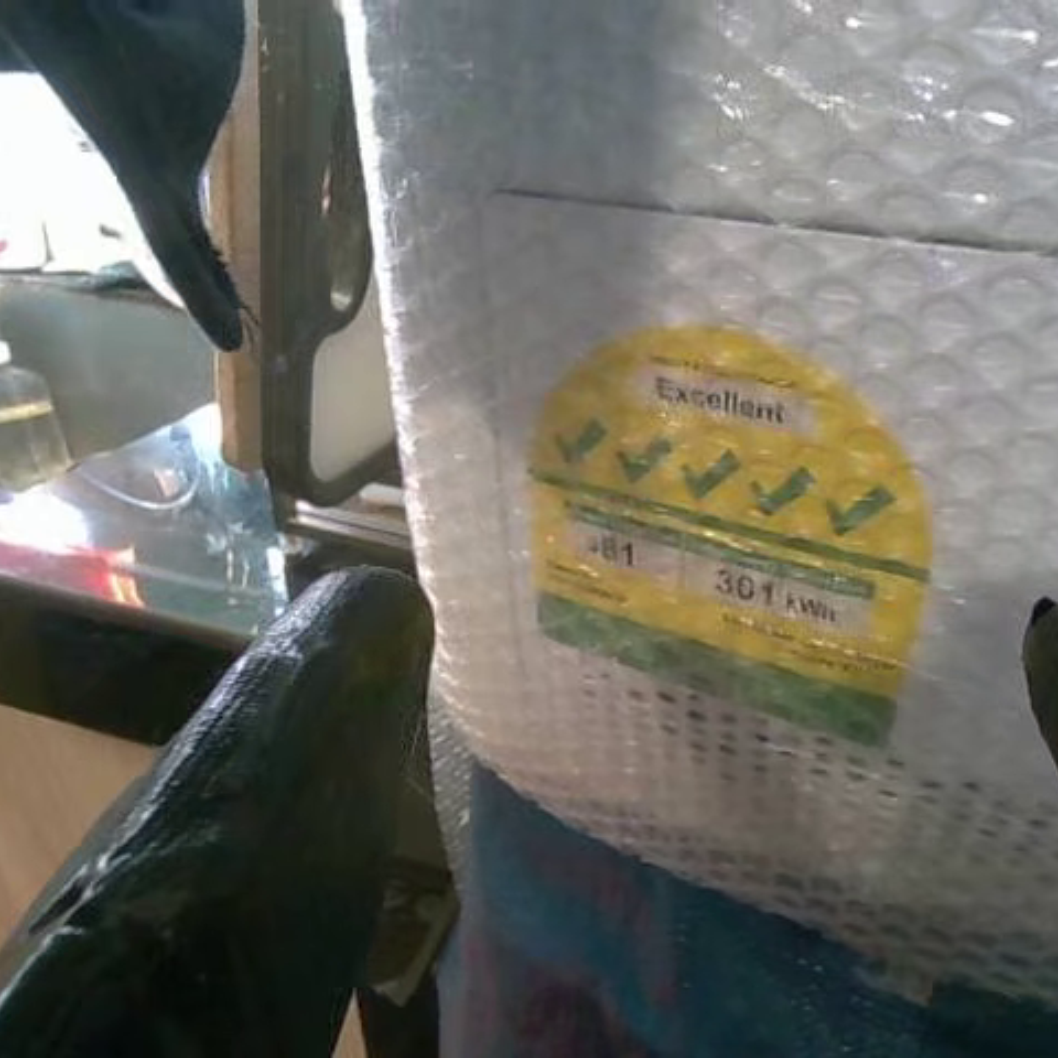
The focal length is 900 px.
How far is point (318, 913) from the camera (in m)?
0.069
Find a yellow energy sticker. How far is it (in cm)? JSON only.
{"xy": [724, 519], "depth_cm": 17.1}
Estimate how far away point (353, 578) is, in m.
0.091
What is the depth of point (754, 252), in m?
0.138
